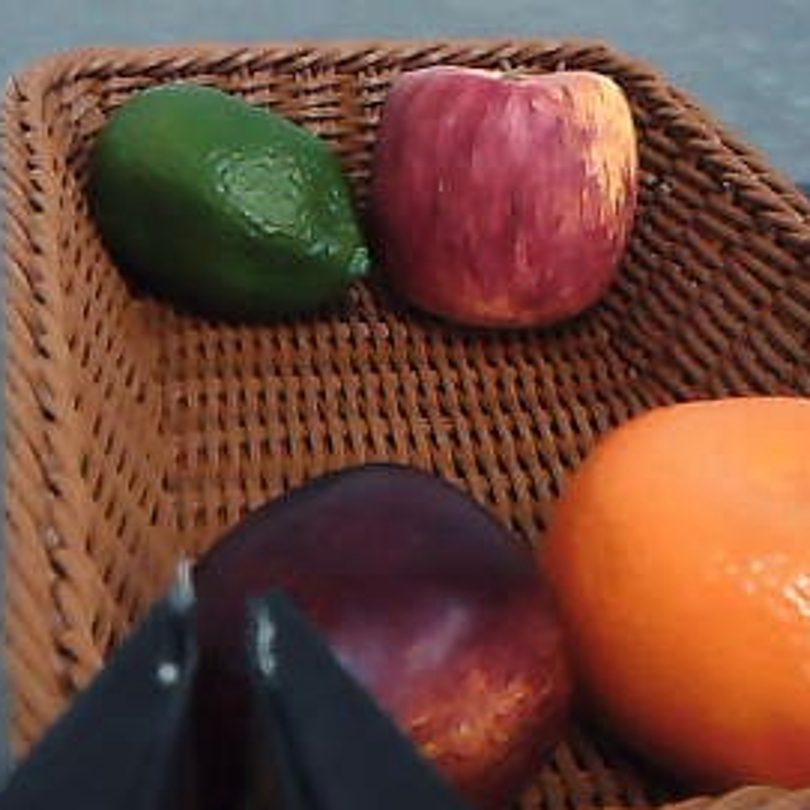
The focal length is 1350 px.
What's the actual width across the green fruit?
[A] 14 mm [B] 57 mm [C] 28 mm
[B]
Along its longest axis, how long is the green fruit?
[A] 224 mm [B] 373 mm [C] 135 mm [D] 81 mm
[D]
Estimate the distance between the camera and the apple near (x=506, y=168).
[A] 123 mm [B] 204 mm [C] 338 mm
[C]
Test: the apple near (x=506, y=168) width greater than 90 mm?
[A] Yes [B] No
[B]
